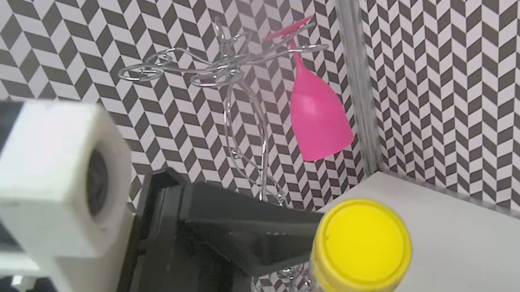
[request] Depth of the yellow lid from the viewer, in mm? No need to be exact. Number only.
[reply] 134
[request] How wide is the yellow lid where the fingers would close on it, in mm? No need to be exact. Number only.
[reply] 33
